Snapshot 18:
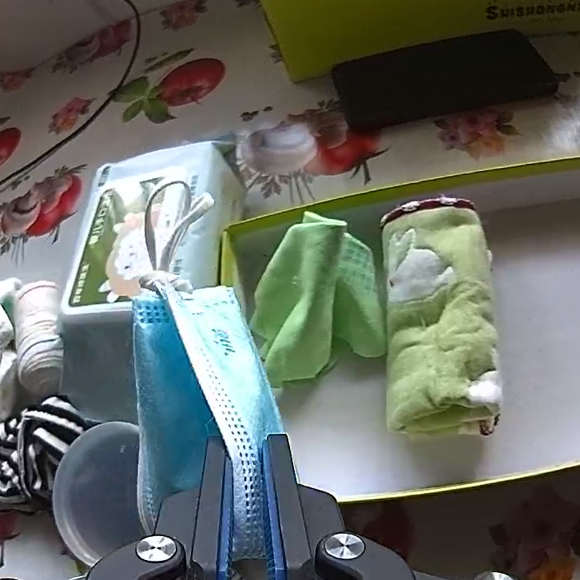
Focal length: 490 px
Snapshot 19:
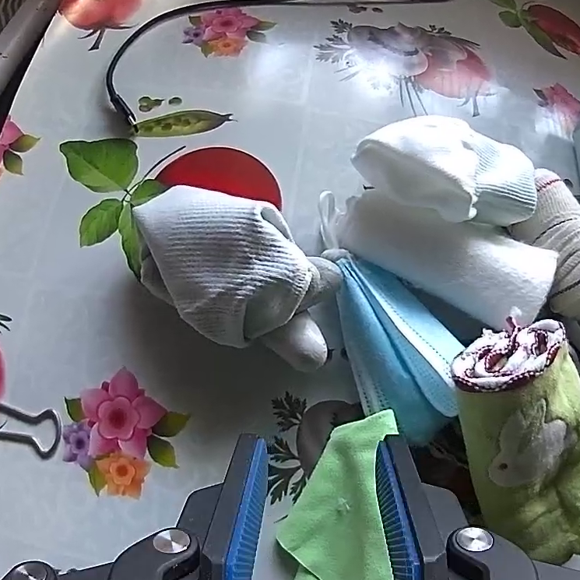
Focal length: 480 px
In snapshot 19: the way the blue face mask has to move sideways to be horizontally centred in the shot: left.
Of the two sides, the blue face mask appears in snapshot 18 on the left.
